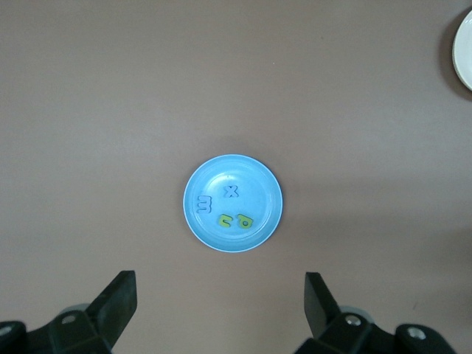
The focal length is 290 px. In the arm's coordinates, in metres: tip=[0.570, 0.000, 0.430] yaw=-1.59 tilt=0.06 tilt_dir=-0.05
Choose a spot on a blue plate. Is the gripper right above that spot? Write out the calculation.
Blue plate: at (233, 193)
Going straight down, the gripper lands at: (233, 203)
Gap right in the image ~ 0.000 m
Gap up in the image ~ 0.021 m
Image right, in the arm's axes = (cos(yaw), sin(yaw)) = (cos(-1.59), sin(-1.59)) = (-0.019, -1.000)
Image up, in the arm's axes = (-sin(yaw), cos(yaw)) = (1.000, -0.019)
Move = gap right * image right + gap up * image up = 0.000 * (-0.019, -1.000) + 0.021 * (1.000, -0.019) = (0.021, 0.000) m
New position = tip + move = (0.570, 0.000) + (0.021, 0.000) = (0.591, 0.000) m
Distance to move = sqrt(0.021**2 + 0.000**2) = 0.021 m
Lined up (within 0.02 m)? 0.021 >= 0.02, so no
